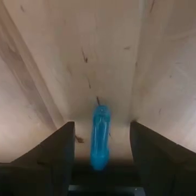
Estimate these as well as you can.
Lining the jaws up with the short blue marker seen at (99, 135) requires a translation of 0.3 centimetres to the left and 0.2 centimetres down.
The short blue marker seen at (99, 135) sits 10.6 centimetres from the camera.
